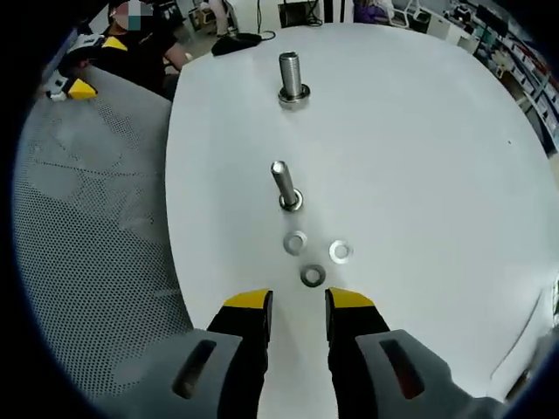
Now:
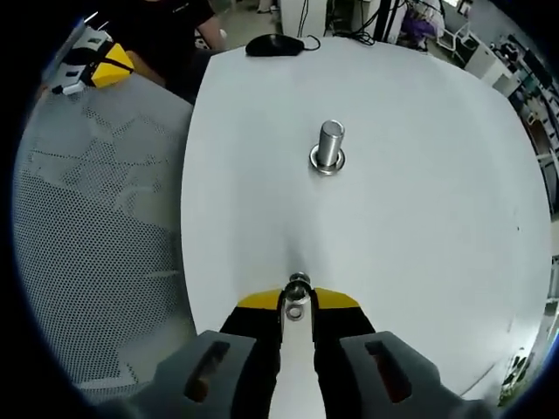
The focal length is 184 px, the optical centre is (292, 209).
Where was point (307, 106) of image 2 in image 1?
[270, 73]
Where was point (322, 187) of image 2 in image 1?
[297, 118]
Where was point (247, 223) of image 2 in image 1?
[229, 165]
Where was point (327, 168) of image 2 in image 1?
[296, 97]
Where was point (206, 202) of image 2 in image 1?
[189, 163]
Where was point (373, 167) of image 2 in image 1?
[341, 97]
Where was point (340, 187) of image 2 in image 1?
[314, 115]
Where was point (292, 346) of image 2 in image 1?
[307, 298]
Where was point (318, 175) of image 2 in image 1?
[290, 111]
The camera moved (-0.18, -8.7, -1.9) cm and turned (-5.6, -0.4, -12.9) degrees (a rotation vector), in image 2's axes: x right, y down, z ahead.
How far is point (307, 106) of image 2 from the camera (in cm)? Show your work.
In image 1: (270, 73)
Lens distortion: too large to triangulate
Depth by eye ≈ 21.5 cm
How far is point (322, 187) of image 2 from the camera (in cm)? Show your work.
In image 1: (297, 118)
Lens distortion: too large to triangulate
Depth by eye ≈ 18.9 cm
